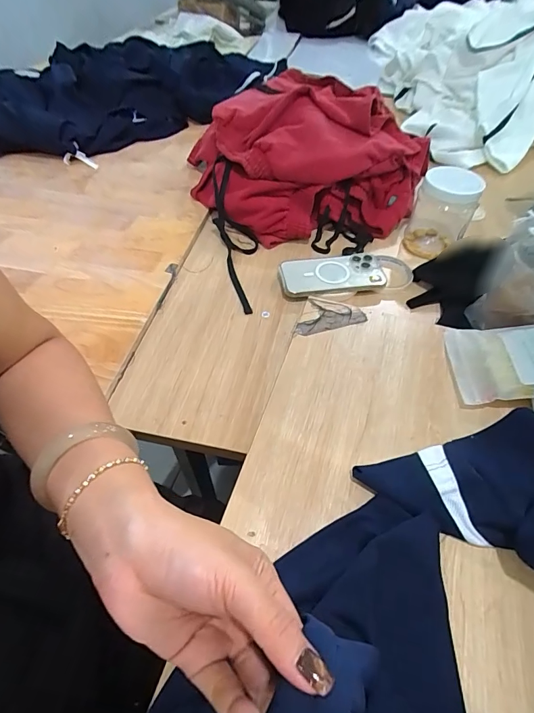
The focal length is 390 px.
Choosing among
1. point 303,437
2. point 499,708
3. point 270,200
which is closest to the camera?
point 499,708

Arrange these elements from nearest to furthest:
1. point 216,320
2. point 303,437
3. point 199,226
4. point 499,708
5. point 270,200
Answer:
point 499,708 < point 303,437 < point 216,320 < point 270,200 < point 199,226

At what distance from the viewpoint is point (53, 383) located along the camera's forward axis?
30.4 centimetres

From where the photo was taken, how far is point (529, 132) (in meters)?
0.900

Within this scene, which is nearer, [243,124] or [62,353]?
[62,353]

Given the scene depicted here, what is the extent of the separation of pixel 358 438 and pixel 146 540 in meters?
0.269

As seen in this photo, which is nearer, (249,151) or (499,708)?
(499,708)

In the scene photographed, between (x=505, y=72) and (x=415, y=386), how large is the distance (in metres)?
0.917

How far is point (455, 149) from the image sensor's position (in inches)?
34.53

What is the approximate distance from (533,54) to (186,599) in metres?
1.277

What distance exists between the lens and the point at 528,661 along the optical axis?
302mm

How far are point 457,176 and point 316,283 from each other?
0.908 ft

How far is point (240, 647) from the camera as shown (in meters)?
0.215

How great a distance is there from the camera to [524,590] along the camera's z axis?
32.8 cm

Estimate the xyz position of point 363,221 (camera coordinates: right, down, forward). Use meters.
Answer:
(0.179, -0.251, 0.722)

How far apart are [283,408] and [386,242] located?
436 millimetres

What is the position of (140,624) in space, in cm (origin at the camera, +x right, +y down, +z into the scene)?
(-6.6, 13.9, 20.2)

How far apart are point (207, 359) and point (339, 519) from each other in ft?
0.882

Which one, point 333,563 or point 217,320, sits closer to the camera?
point 333,563

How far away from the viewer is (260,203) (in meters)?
0.650

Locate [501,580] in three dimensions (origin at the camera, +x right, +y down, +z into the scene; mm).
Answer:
(202, 192, 334)

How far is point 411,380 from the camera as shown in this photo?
18.21 inches

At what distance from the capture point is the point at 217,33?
1.353 m
